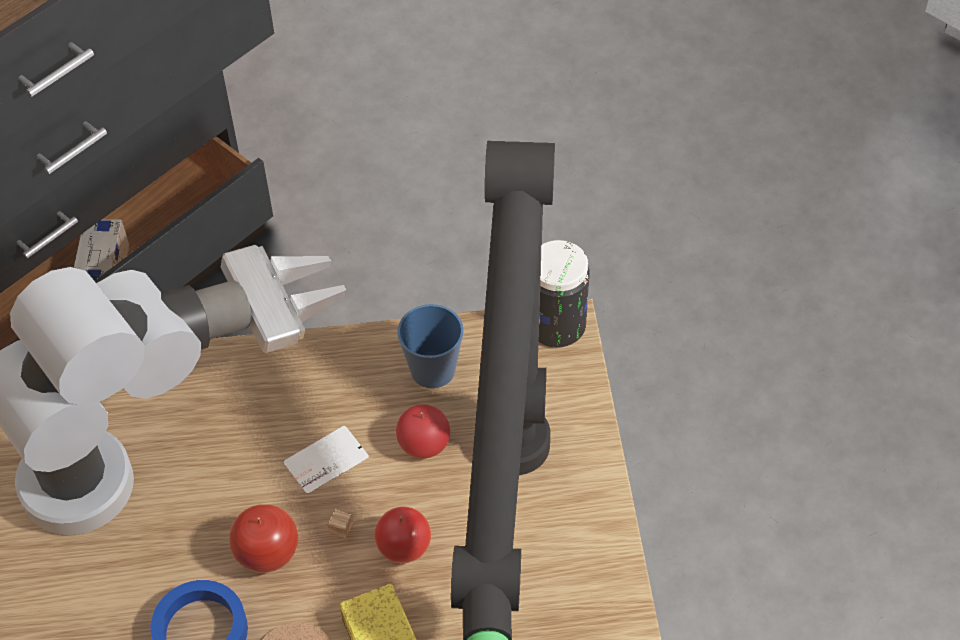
Prompt: i need the depth for the card seen at 326,459
Response: 1.88 metres.

Prompt: i need the depth for the cube seen at 340,523
Response: 1.81 metres.

Prompt: i need the depth for the cup seen at 431,340
Response: 1.95 metres.

